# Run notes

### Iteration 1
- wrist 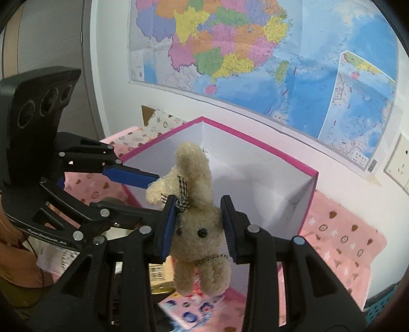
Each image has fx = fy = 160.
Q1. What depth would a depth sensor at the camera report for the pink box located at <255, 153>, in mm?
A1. about 310 mm

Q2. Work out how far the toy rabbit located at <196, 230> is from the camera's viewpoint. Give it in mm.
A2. about 103 mm

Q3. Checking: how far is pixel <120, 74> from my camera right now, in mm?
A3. about 647 mm


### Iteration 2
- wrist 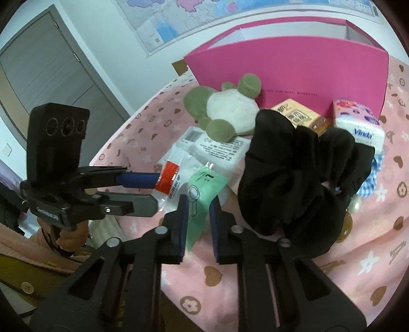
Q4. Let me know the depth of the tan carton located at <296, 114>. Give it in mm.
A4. about 148 mm

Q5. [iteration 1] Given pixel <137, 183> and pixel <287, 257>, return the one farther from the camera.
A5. pixel <137, 183>

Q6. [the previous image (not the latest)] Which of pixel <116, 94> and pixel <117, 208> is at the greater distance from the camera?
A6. pixel <116, 94>

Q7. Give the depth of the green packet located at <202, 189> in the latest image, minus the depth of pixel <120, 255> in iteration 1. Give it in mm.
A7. 58 mm

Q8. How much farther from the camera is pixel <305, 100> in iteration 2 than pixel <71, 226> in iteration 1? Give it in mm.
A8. 85 mm

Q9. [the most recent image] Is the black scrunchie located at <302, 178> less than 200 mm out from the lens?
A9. yes

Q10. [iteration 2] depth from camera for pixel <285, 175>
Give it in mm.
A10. about 96 mm

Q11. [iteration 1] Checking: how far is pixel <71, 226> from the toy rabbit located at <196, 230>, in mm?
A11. about 88 mm

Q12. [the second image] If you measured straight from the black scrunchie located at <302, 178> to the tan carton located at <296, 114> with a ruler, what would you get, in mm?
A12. about 96 mm

